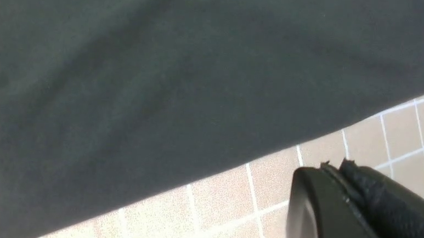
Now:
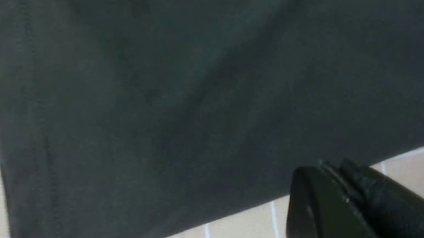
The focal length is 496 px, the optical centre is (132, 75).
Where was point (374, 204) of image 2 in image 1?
on the gripper
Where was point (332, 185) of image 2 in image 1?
on the gripper
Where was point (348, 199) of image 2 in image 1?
on the gripper
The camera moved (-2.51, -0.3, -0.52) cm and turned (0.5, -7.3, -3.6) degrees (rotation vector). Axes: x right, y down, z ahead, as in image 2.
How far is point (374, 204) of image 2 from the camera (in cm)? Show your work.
In image 1: it moves with the camera, so can't triangulate
Estimated depth: about 9.7 cm
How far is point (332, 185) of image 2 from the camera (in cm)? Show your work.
In image 1: it moves with the camera, so can't triangulate
Estimated depth: about 10.3 cm
